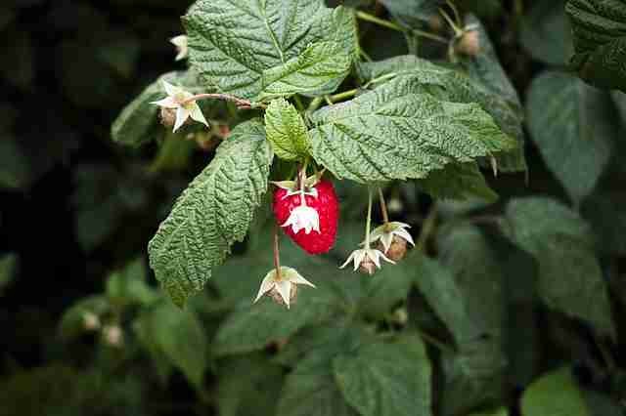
Along the viewing direction, how far away is the large green leaf @ (402,134)?
=> 33.5 cm
How wide should I open the fingers to get around the ripe raspberry?
=> 1.7 cm
What's the z-distance of the ripe raspberry from the camera?
=> 33.8 cm
